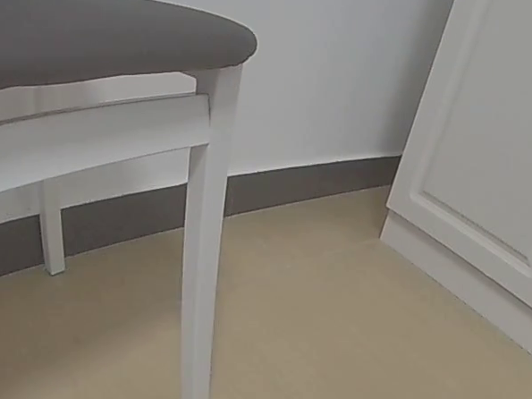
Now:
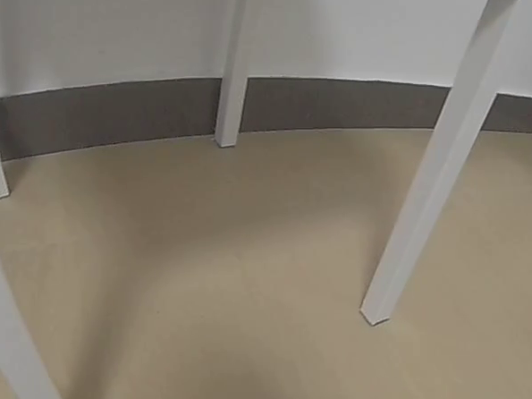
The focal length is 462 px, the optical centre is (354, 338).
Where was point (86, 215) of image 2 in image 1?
out of view
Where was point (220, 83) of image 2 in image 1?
[39, 219]
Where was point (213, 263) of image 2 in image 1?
[51, 390]
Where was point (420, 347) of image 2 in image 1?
out of view
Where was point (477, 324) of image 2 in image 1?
[293, 393]
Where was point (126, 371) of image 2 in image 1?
out of view
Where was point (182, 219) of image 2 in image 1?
[21, 353]
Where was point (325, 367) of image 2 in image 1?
out of view
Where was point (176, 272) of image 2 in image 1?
out of view
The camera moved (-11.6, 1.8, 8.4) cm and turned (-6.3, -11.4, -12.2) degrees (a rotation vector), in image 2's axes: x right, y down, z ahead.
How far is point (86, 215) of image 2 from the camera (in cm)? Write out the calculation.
Match in image 1: out of view, so can't triangulate
Depth by eye ≈ 49.7 cm
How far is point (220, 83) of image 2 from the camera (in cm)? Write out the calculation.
Match in image 1: (39, 219)
Lens distortion: too large to triangulate
Depth by eye ≈ 59.8 cm
